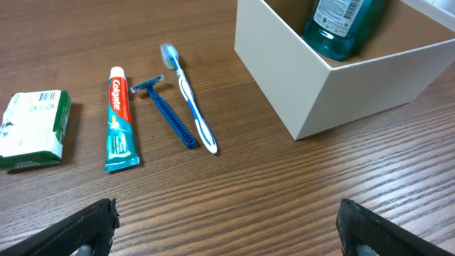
Q1. In the direction the gripper is pointing, how far off is the box located at (x=37, y=113), in millimeters? No need to be exact. Just the number.
A1. 151

Q2. closest to fingertips? the handle located at (x=206, y=135) / the toothbrush located at (x=169, y=53)
A2. handle

Q3. Along the approach vector, what's the offset from the TCP to the blue razor located at (x=182, y=131), in millimeters? No need to be exact. Just the number.
A3. 157

Q4. Tell me the sideways distance I'd have to cover to line up with the box located at (x=37, y=113). Measure in millimeters. No need to be exact.
A4. 201 left

